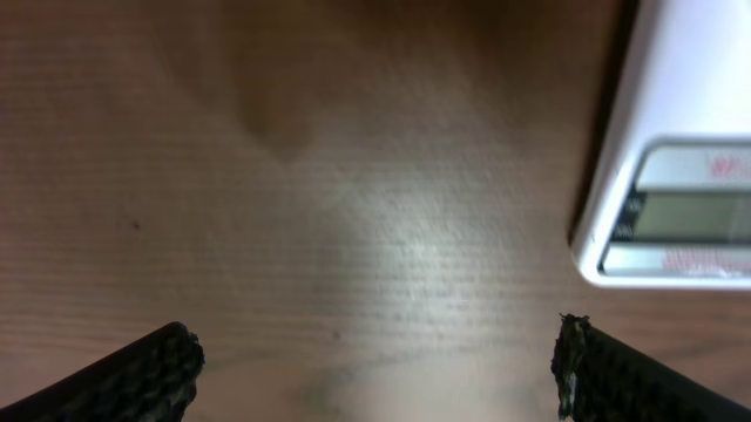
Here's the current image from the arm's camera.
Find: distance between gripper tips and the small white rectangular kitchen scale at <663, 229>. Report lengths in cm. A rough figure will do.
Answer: The gap is 11 centimeters.
